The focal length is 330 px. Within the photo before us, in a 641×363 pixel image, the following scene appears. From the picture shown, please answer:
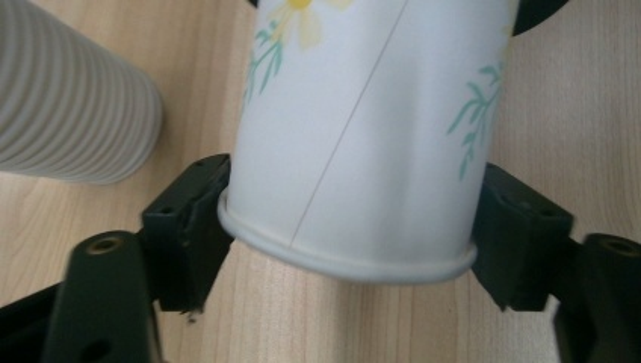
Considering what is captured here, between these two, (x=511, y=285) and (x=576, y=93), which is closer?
(x=511, y=285)

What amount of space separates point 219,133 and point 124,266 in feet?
0.435

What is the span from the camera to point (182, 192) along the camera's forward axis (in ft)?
0.212

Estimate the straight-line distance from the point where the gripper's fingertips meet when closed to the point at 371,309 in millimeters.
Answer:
63

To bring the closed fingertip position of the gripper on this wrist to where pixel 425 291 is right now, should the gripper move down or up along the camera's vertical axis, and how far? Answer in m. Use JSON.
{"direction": "down", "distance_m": 0.042}

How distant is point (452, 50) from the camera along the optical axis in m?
0.046

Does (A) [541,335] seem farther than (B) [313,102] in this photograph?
Yes

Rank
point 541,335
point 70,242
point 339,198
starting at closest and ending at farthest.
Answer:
point 339,198 → point 541,335 → point 70,242

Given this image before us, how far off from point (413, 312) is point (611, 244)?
0.101m

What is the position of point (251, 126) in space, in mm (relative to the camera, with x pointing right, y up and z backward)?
(-11, 9, -56)

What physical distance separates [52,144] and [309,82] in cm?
13.7

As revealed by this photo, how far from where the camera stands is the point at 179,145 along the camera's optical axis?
179mm

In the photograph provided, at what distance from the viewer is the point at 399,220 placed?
4.8 centimetres

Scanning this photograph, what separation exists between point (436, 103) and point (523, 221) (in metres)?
0.030

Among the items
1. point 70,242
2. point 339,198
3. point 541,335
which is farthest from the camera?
point 70,242

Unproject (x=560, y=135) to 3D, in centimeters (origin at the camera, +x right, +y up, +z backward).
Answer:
(10.6, 2.0, -14.3)

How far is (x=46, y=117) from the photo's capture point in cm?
12.5

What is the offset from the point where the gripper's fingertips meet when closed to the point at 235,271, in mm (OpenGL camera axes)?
(-52, -38, -49)

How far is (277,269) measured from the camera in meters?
0.158

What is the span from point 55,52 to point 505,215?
16.1 centimetres

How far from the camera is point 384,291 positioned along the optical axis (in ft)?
0.481

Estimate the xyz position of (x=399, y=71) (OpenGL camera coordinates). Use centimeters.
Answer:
(1.1, 1.5, -4.6)

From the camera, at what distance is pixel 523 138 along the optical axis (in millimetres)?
146

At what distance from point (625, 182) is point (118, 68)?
23.4cm

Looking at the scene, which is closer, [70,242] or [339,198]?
[339,198]

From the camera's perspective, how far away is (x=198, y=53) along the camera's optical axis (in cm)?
18.6

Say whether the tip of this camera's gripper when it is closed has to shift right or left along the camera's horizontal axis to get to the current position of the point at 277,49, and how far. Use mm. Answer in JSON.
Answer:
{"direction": "left", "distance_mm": 17}
